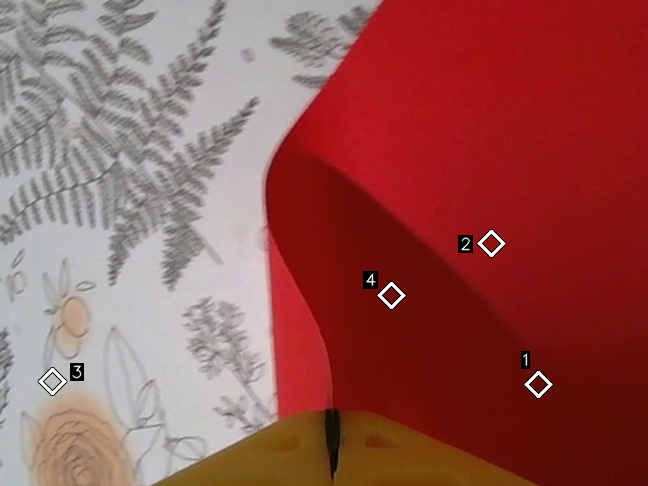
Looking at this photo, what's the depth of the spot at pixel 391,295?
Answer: ~108 millimeters.
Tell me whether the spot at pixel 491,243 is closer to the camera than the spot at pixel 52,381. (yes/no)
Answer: Yes.
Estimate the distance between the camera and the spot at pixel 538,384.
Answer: ~98 millimeters.
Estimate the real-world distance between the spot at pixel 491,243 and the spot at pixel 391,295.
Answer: ~20 millimeters.
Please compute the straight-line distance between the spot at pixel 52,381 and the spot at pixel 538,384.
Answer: ~130 millimeters.
